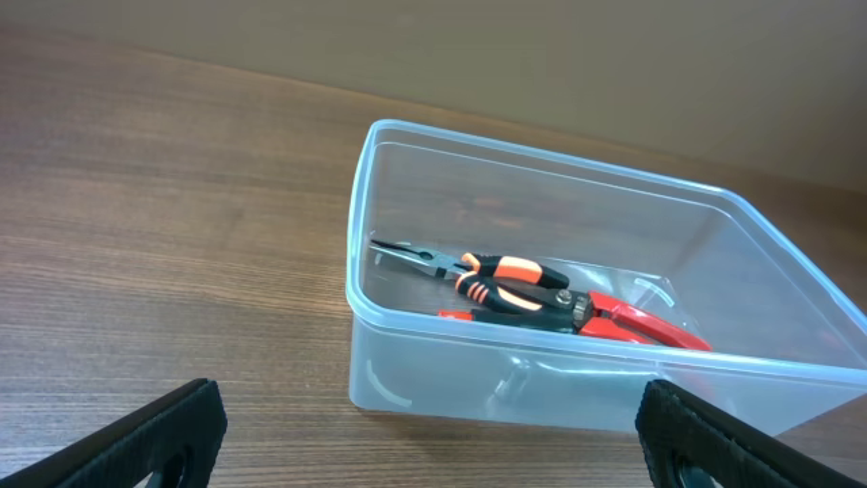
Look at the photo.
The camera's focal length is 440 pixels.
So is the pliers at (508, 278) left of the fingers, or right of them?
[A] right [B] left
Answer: A
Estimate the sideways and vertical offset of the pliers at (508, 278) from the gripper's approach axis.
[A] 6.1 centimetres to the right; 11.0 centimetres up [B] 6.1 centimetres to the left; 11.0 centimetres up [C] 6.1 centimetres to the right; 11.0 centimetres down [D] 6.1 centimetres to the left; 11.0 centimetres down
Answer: C
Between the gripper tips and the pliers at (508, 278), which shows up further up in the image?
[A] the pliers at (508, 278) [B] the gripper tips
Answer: A
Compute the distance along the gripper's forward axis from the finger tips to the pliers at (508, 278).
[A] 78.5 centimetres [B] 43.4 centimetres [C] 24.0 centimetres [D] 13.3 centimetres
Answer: C
